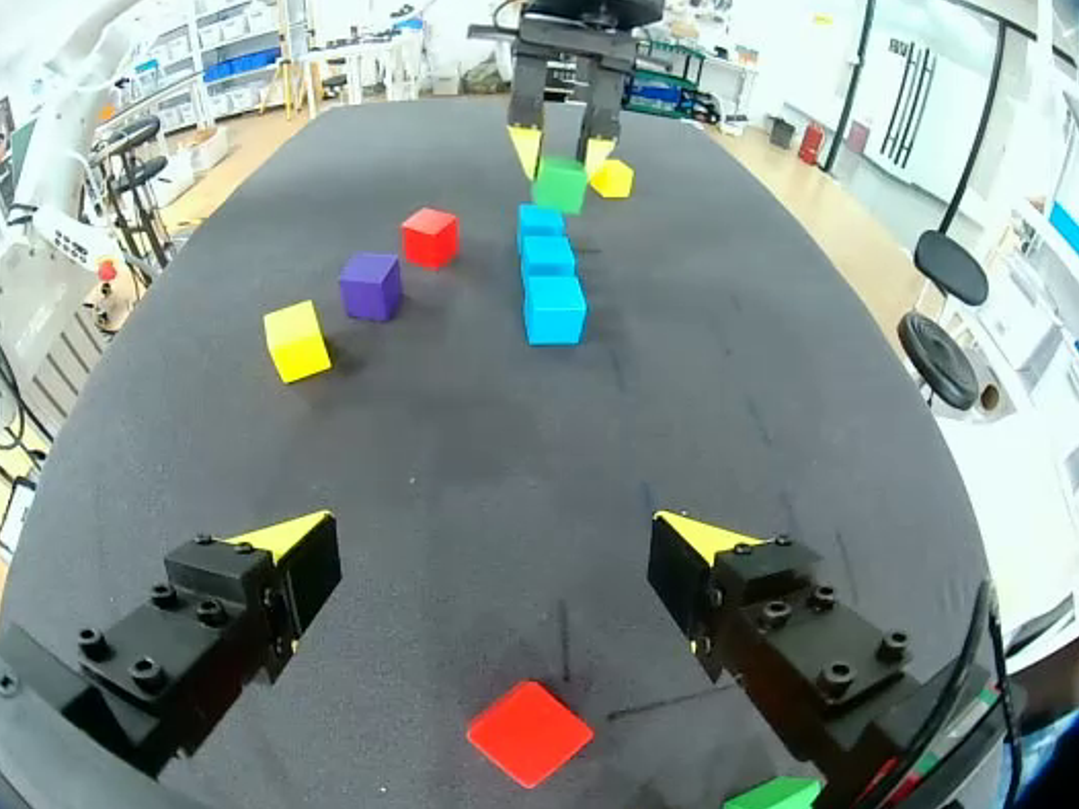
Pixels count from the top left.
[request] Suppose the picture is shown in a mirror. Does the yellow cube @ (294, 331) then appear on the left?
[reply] no
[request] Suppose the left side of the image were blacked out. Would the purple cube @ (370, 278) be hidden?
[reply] yes
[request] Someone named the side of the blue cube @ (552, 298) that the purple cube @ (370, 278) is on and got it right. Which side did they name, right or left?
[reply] left
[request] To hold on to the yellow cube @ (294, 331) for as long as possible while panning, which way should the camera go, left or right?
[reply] left
